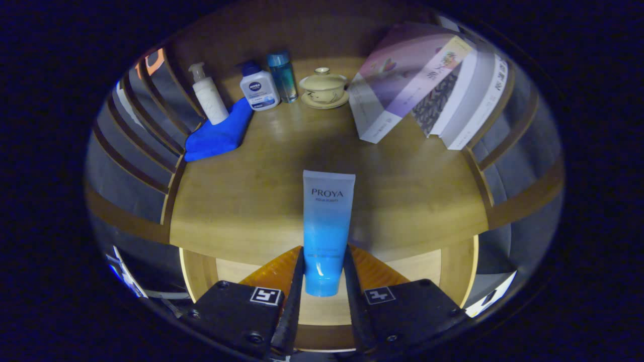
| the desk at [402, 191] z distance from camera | 184mm |
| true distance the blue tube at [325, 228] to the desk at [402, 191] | 122mm |
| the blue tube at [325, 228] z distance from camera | 111mm |
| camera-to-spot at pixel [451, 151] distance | 206mm |
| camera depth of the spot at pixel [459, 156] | 201mm |
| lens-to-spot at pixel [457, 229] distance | 152mm |
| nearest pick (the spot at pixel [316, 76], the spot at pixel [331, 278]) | the spot at pixel [331, 278] |
